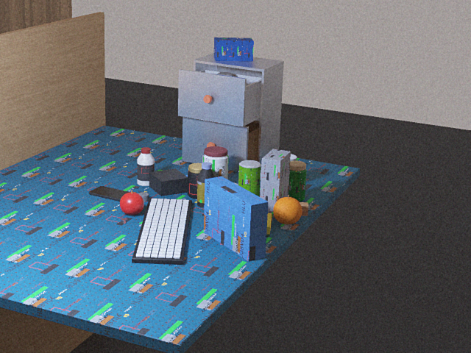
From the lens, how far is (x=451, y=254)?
448.7 cm

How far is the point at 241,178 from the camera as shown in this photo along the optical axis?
2.615m

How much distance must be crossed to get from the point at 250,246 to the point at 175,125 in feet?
14.533

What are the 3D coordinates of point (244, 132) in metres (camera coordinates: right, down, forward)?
(0.030, -0.145, 2.838)

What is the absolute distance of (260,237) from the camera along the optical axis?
2237mm

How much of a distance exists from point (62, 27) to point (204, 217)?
103.1cm

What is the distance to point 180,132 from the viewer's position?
253.13 inches

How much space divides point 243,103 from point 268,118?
206 mm

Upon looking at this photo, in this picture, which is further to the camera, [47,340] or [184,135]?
[47,340]

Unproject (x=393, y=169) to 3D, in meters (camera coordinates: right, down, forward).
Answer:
(1.051, -0.047, 5.783)

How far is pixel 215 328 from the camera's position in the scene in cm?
366.4

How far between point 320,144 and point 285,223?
3.842 meters

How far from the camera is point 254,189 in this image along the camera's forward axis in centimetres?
261.7

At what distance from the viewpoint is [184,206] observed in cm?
255.0

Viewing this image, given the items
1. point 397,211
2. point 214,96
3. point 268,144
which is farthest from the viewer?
point 397,211

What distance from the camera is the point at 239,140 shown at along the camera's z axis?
2855 mm

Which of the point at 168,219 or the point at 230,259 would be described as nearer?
the point at 230,259
